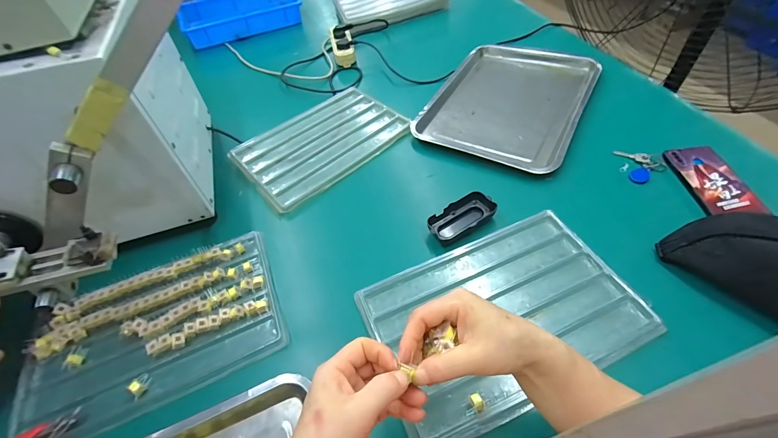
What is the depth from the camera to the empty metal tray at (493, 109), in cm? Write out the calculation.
Edges: (412, 121), (561, 165)
Physical size across the view ≈ 33.1 cm
Size in pixels = √((561 − 412)² + (165 − 121)²) = 155 px
Focal length ≈ 330 px
Distance from the camera = focal length × physical size ÷ size in pixels = 330 × 33.1 ÷ 155 = 70.5 cm
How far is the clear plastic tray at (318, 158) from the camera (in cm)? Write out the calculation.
Edges: (259, 192), (394, 110)
Physical size across the view ≈ 32.7 cm
Size in pixels = √((394 − 259)² + (192 − 110)²) = 158 px
Distance from the camera = focal length × physical size ÷ size in pixels = 330 × 32.7 ÷ 158 = 68.3 cm
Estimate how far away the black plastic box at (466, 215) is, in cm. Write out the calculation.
Edges: (432, 234), (491, 199)
Physical size across the view ≈ 10.9 cm
Size in pixels = √((491 − 432)² + (234 − 199)²) = 69 px
Distance from the camera = focal length × physical size ÷ size in pixels = 330 × 10.9 ÷ 69 = 52.1 cm
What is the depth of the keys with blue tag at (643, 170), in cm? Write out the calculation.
Edges: (612, 153), (666, 167)
Physical size across the view ≈ 9.3 cm
Size in pixels = √((666 − 612)² + (167 − 153)²) = 56 px
Distance from the camera = focal length × physical size ÷ size in pixels = 330 × 9.3 ÷ 56 = 54.8 cm
